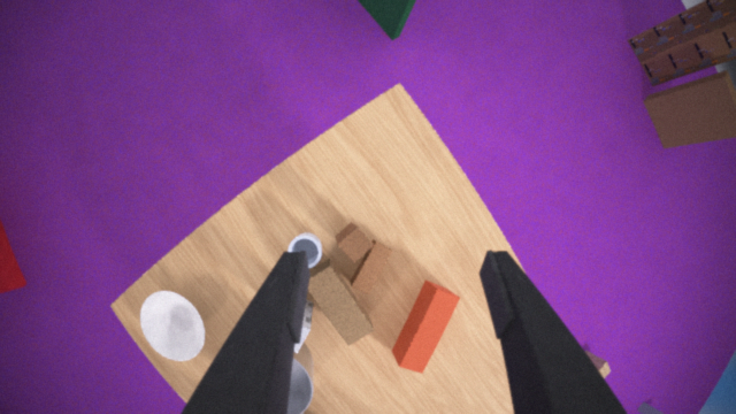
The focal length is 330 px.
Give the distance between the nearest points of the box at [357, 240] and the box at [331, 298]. About 3 centimetres.
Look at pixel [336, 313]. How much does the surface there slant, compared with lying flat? About 0°.
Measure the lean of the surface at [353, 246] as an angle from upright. About 90°.
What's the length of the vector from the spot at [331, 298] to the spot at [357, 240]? About 11 centimetres.
